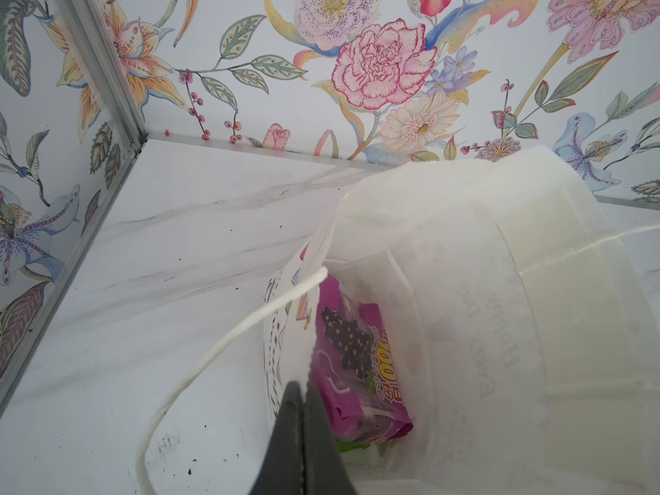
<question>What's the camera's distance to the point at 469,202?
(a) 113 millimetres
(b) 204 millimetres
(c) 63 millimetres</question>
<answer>(b)</answer>
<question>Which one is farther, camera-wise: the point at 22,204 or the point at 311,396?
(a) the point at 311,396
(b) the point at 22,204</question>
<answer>(b)</answer>
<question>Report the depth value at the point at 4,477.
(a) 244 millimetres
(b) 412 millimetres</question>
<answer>(a)</answer>
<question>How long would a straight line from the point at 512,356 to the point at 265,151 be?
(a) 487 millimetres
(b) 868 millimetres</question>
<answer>(a)</answer>
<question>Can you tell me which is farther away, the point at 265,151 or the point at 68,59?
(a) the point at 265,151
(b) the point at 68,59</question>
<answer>(a)</answer>
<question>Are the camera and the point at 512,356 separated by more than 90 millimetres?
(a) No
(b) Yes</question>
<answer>(b)</answer>
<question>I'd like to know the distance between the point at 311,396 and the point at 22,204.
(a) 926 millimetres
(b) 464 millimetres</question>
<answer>(b)</answer>
